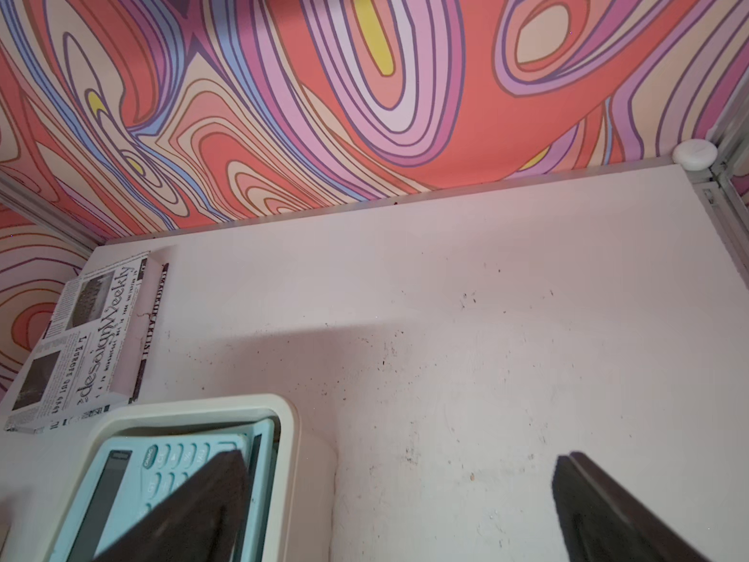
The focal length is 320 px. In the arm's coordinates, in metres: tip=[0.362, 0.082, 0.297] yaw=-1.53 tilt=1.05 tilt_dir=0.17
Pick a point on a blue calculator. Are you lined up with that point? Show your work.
Blue calculator: pixel (138, 469)
Spot straight below the gripper: (465, 502)
Offset right in the picture ≈ -0.283 m
Offset up in the picture ≈ 0.019 m
Picture right, in the arm's axes = (cos(yaw), sin(yaw)) = (cos(-1.53), sin(-1.53)) = (0.041, -0.999)
Picture up, in the arm's axes = (-sin(yaw), cos(yaw)) = (0.999, 0.041)
Move = offset right × picture right + offset up × picture up = -0.283 × (0.041, -0.999) + 0.019 × (0.999, 0.041) = (0.007, 0.283) m
Target = tip + move = (0.362, 0.082) + (0.007, 0.283) = (0.369, 0.365) m
Length of the move = √(0.007² + 0.283²) = 0.283 m
Lined up (within 0.02 m)? 0.283 ≥ 0.02, so no
